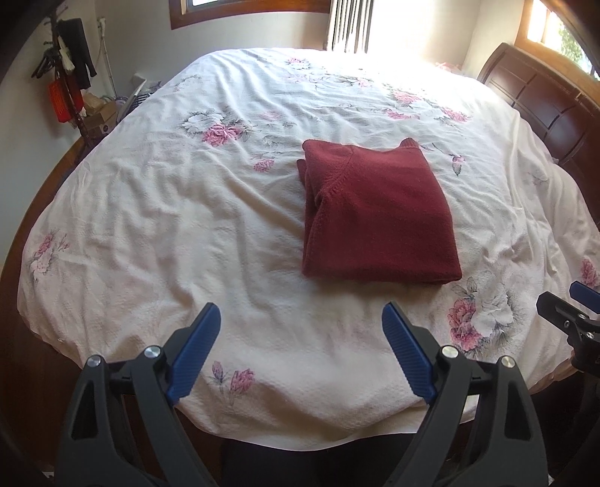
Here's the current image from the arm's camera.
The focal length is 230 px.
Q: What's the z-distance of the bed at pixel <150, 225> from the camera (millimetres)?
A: 334
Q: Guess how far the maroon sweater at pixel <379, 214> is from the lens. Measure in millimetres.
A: 305
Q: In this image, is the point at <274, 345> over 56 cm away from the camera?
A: no
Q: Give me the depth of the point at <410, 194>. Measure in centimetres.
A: 32.4
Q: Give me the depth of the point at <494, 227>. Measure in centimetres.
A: 35.9
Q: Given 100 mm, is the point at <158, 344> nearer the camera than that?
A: no
